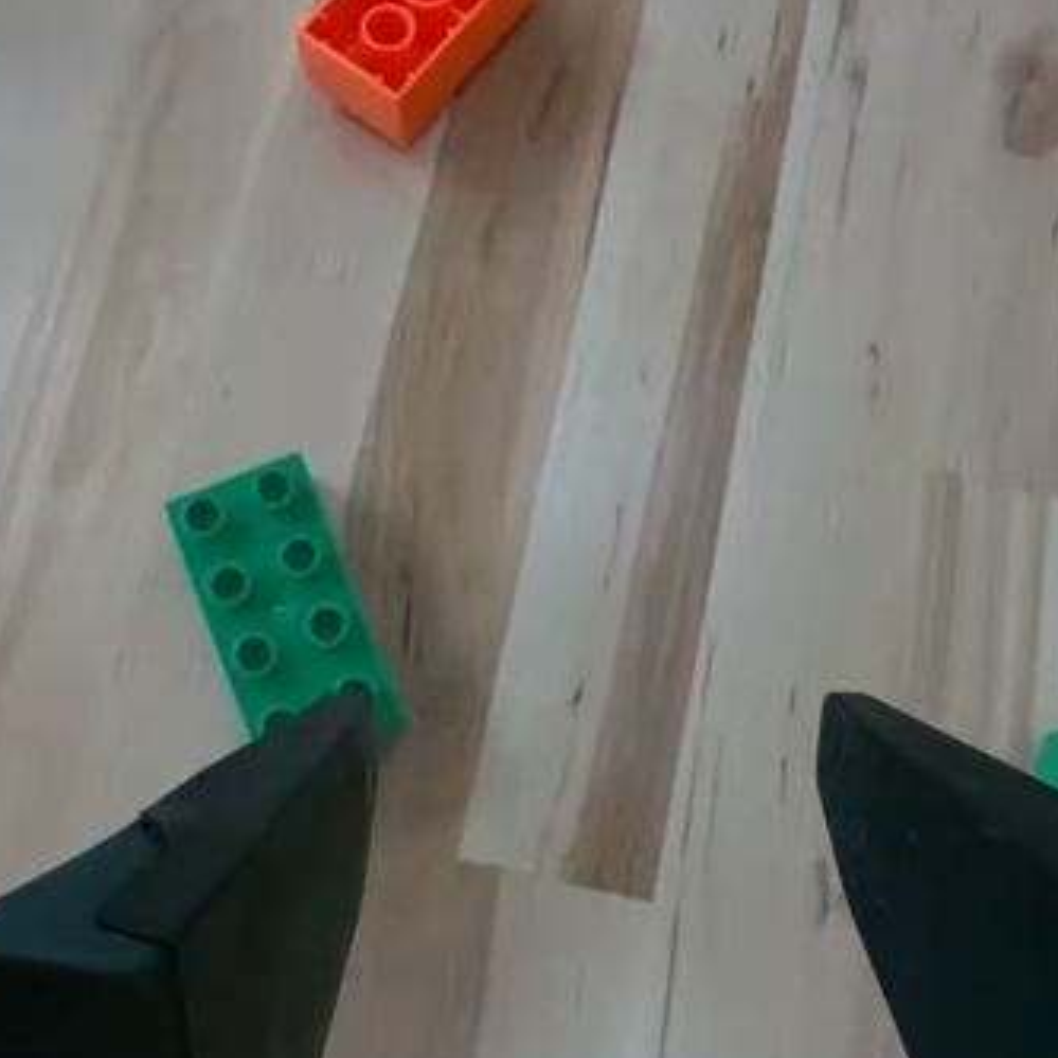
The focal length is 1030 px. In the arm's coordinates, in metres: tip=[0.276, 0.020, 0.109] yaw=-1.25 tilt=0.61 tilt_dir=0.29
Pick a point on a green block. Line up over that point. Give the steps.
Green block: at (284, 589)
Spot straight below the gripper: (558, 794)
Error right in the picture ≈ -0.059 m
Error up in the picture ≈ 0.042 m
Picture right, in the arm's axes = (cos(yaw), sin(yaw)) = (cos(-1.25), sin(-1.25)) = (0.315, -0.949)
Picture up, in the arm's axes = (-sin(yaw), cos(yaw)) = (0.949, 0.315)
Move = error right × picture right + error up × picture up = -0.059 × (0.315, -0.949) + 0.042 × (0.949, 0.315) = (0.021, 0.069) m
New position = tip + move = (0.276, 0.020) + (0.021, 0.069) = (0.297, 0.089) m
Distance to move = √(0.021² + 0.069²) = 0.072 m
Lined up to begin with (within 0.02 m)? 0.072 ≥ 0.02, so no
